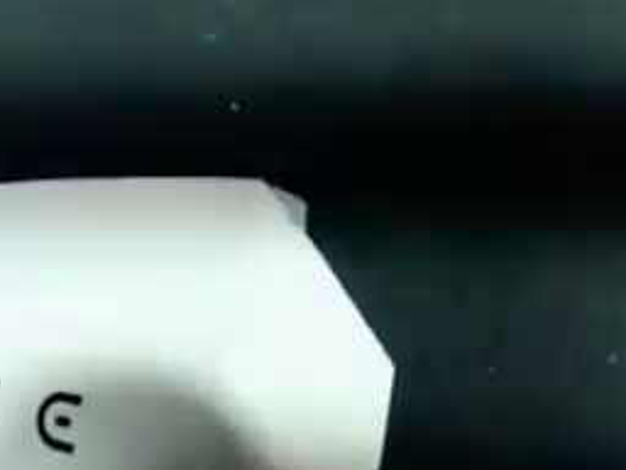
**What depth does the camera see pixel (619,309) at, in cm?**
14.9

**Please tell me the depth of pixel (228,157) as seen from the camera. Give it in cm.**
16.5

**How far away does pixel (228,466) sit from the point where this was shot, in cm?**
11.0

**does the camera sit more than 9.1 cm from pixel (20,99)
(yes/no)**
yes

